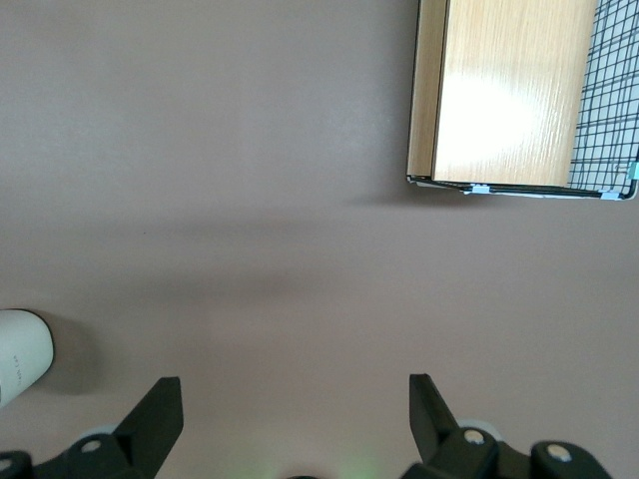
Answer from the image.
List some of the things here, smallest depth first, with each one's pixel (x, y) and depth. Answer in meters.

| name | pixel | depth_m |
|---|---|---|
| black wire basket | [604, 165] | 0.394 |
| light wooden box | [498, 84] | 0.423 |
| white cylindrical container | [26, 341] | 0.588 |

